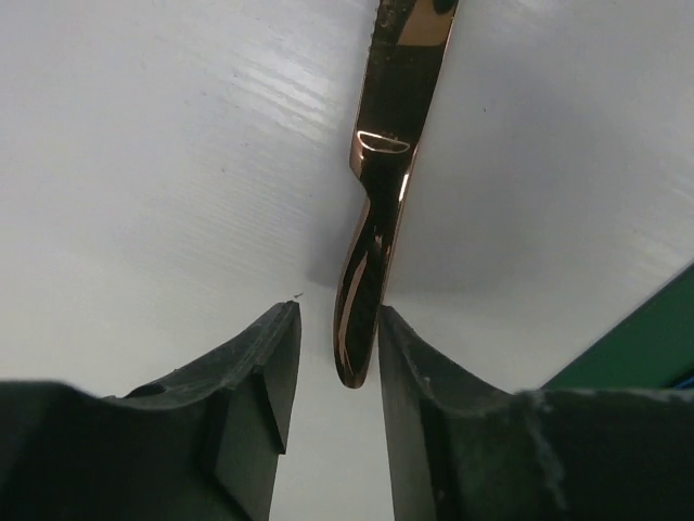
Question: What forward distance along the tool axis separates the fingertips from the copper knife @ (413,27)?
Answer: 0.032 meters.

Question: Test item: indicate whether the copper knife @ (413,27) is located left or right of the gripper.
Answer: Right.

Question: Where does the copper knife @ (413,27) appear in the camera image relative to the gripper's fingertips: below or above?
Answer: Above.

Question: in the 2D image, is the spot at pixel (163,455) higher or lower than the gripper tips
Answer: Lower.

